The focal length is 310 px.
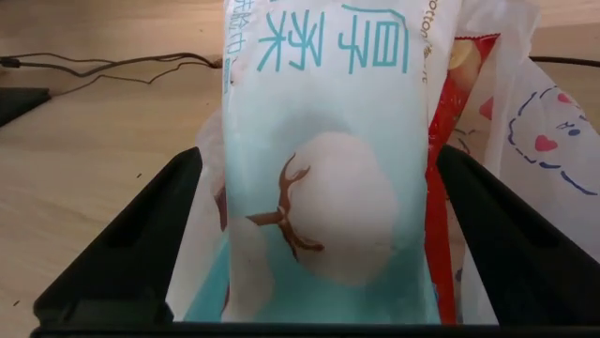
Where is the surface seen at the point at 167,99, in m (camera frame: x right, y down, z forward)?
(-0.200, -0.103, 0.458)

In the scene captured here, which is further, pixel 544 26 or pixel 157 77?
pixel 157 77

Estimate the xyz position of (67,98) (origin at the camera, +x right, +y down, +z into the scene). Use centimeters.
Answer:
(-42.1, -12.6, 54.7)

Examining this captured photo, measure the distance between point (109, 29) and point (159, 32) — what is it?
0.345 ft

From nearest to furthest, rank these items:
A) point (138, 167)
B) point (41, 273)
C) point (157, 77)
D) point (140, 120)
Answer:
point (41, 273)
point (138, 167)
point (140, 120)
point (157, 77)

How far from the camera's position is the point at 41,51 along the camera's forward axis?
0.645 metres

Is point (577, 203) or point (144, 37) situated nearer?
point (577, 203)

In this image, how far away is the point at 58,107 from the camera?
52.0 centimetres

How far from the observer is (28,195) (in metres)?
0.335

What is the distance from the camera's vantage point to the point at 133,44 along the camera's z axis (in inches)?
21.85

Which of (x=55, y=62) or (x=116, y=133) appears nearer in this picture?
(x=116, y=133)

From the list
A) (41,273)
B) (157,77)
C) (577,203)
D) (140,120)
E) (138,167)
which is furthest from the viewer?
(157,77)

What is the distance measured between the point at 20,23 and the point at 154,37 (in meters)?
0.318

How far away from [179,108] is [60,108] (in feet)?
0.829

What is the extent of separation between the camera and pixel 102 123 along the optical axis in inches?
17.27

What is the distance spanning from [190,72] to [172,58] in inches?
2.52

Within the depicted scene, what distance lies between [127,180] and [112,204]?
3.3cm

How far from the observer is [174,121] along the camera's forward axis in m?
0.403

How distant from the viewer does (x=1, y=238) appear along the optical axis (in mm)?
289

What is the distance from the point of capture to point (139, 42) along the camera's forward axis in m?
0.549

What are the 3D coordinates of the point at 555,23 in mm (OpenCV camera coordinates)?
(320, -183, 386)

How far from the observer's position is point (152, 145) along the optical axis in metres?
0.365

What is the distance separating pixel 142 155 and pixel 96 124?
0.151 m
